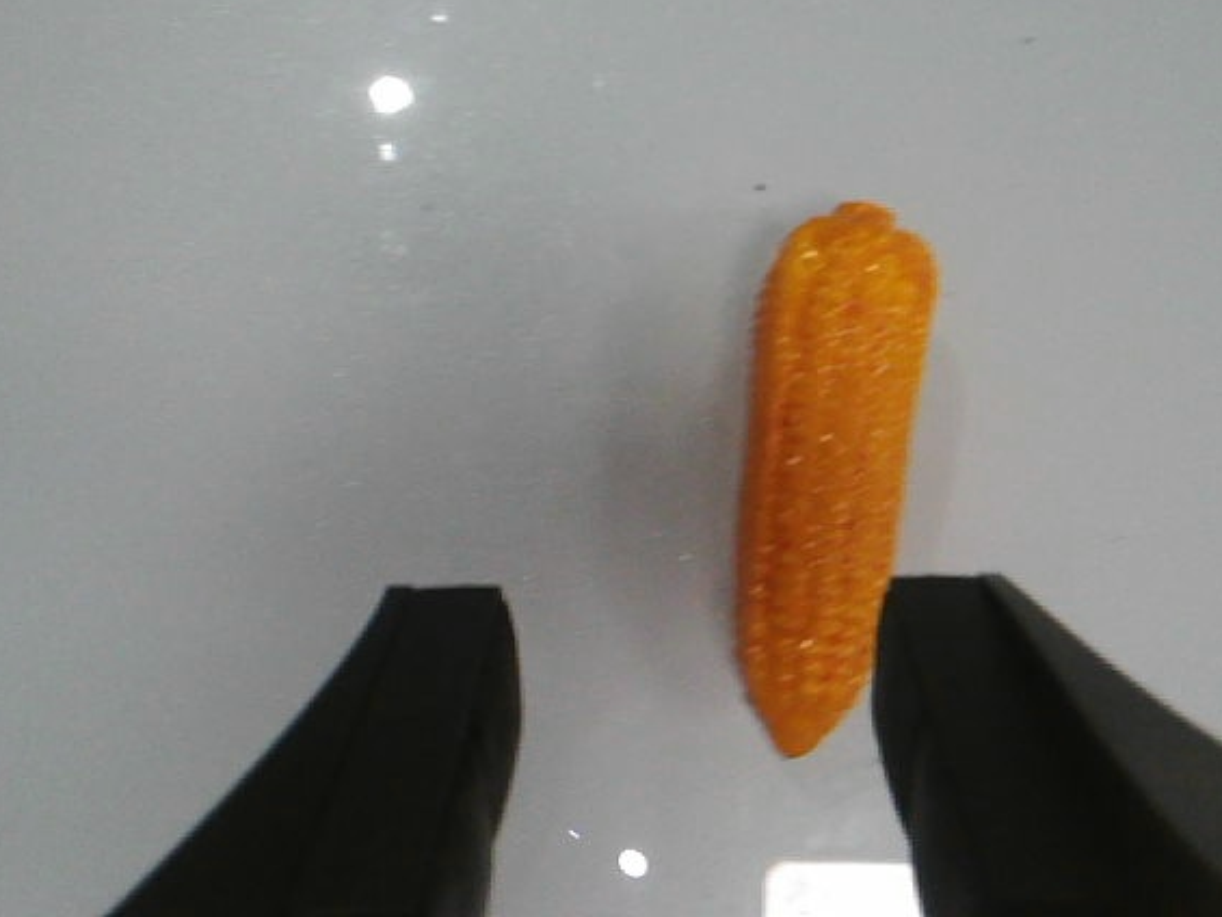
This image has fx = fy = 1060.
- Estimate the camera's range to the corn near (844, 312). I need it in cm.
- approximately 26.8 centimeters
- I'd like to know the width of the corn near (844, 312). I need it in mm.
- approximately 40 millimeters
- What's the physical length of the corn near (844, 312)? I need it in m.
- approximately 0.140 meters
